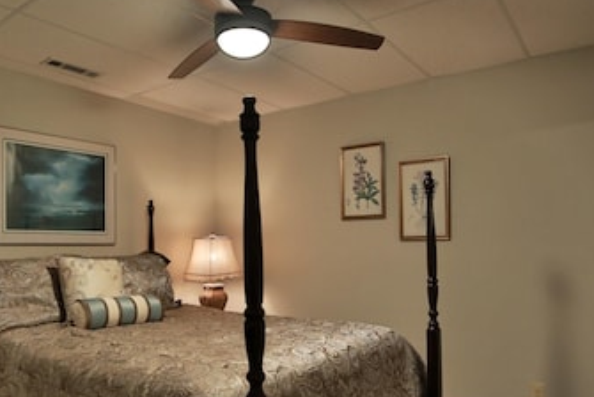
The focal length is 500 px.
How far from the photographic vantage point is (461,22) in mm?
2893

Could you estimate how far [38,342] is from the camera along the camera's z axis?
2.27 m

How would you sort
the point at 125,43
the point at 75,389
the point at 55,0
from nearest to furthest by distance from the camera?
the point at 75,389 → the point at 55,0 → the point at 125,43

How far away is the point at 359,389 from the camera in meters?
2.14

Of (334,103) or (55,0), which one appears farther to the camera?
(334,103)

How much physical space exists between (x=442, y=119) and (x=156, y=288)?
228 centimetres

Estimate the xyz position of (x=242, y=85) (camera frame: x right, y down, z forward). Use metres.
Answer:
(-0.41, -0.79, 3.72)

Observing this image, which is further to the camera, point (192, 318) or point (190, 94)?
point (190, 94)

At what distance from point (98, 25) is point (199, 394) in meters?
2.04

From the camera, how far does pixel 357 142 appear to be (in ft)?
13.3

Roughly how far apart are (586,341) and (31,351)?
3.10m

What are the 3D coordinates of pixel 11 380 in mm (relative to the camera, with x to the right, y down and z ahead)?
(-1350, 855, 2165)

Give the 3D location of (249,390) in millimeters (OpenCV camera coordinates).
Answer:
(-160, 632, 1589)

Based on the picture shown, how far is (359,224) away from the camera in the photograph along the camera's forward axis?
13.1ft

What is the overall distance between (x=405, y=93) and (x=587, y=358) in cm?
209

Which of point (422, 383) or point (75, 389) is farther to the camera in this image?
point (422, 383)

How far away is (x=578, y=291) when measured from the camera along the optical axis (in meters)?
3.19

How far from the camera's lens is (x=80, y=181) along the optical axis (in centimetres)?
353

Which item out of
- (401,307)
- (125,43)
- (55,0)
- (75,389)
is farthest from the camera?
(401,307)

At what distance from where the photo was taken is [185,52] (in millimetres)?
3098

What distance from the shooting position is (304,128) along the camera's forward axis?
170 inches

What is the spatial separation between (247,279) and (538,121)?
258 cm

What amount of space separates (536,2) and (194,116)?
2736 mm
